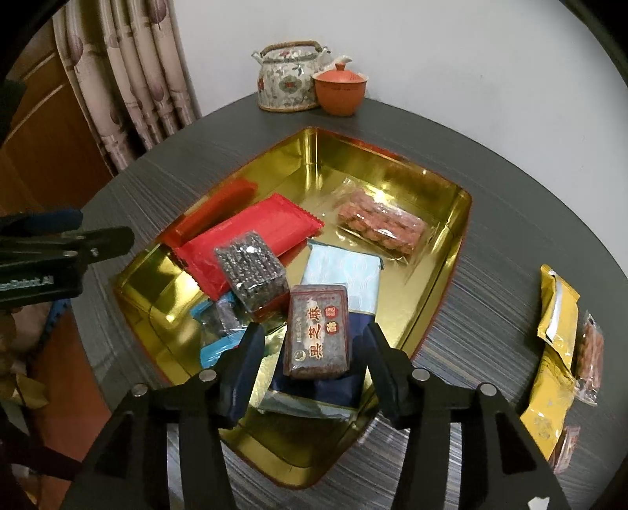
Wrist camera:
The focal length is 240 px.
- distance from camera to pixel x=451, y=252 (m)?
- It's 0.170 m away.
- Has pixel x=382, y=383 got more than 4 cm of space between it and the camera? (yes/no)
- yes
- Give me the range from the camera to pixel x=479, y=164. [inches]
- About 10.8 in from the camera.
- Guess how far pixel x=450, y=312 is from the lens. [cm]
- Roughly 16.4 cm.
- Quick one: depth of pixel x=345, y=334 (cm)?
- 11.9 cm.
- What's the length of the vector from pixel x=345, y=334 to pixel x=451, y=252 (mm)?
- approx 116 mm
